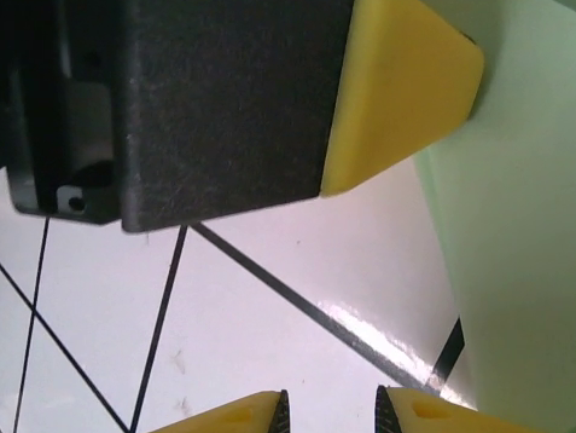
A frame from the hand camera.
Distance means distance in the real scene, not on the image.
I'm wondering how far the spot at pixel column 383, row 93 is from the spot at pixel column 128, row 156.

4.0 centimetres

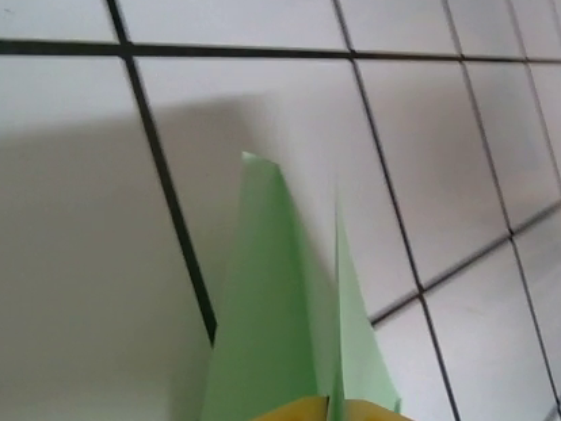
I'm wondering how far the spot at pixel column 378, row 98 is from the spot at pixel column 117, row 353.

14.8 centimetres

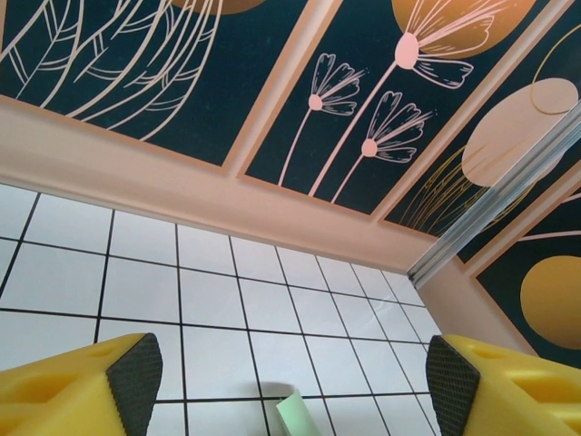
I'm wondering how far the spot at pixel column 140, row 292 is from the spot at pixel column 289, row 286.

26.2 centimetres

